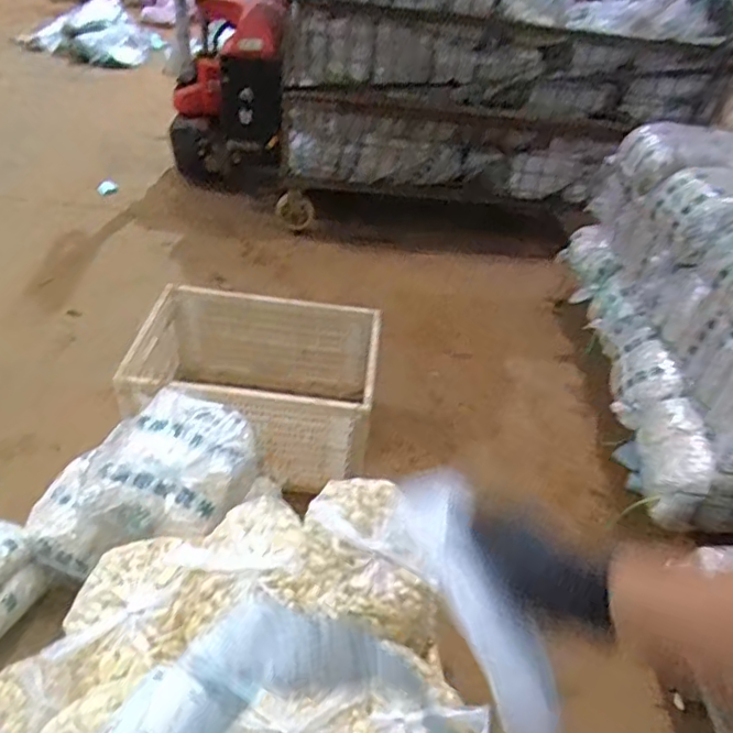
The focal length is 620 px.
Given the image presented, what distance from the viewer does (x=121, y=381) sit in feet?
4.37

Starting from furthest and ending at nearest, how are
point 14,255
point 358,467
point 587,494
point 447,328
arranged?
point 14,255, point 447,328, point 587,494, point 358,467

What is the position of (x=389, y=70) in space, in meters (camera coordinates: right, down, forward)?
(0.075, -0.987, 2.079)

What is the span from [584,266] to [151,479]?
1.59 m

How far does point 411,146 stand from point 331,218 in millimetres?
440

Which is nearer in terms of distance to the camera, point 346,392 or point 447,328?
point 346,392

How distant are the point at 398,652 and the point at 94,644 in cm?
40.1

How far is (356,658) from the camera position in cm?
51.3

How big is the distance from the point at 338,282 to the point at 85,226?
1006 millimetres

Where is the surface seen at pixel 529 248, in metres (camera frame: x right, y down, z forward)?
(0.713, -0.516, 2.717)

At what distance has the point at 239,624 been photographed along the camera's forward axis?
573mm

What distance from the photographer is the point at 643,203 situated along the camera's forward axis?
1.65 meters

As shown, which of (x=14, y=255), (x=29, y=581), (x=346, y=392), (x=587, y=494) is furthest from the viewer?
(x=14, y=255)

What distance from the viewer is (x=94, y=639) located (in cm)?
81.4

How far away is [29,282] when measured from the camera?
211.8cm

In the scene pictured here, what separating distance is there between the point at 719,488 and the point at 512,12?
72.93 inches

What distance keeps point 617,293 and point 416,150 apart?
1.04 metres

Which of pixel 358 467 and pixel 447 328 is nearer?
pixel 358 467

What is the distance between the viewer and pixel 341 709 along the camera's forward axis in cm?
66.2

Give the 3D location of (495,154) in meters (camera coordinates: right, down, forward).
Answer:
(0.518, -0.848, 2.491)

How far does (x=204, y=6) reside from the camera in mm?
2437

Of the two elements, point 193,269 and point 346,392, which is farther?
point 193,269

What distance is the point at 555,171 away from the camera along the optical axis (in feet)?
8.14
